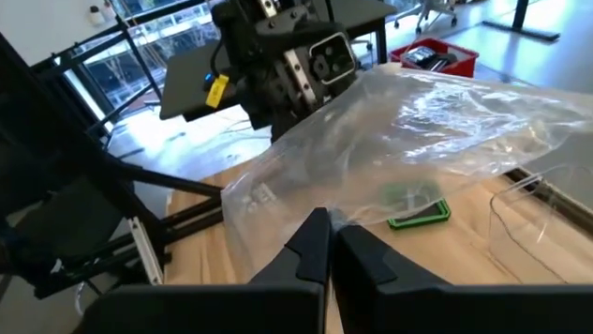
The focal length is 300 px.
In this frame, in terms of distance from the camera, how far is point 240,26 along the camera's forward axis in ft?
0.895

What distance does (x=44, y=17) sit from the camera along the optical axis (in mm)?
2162

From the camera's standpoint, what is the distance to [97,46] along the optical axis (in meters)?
2.490

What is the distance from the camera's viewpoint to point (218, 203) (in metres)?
0.728

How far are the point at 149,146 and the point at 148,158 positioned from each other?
18.3cm

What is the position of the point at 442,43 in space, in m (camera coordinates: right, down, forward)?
(1.199, -1.011, 2.455)

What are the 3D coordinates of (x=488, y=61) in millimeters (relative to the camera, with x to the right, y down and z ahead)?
(1661, -912, 2576)

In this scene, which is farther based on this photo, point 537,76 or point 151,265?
point 537,76

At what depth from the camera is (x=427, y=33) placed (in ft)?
10.507

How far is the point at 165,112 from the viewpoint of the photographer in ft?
2.975

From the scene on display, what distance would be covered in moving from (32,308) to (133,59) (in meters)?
2.191

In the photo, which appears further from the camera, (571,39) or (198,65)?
(571,39)

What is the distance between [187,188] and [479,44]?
3202 mm

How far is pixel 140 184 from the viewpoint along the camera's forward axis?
73.3 centimetres

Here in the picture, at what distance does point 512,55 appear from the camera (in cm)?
256.1

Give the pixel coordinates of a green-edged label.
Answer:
(419, 214)

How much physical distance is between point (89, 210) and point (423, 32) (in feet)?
11.141

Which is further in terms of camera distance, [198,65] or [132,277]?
[132,277]
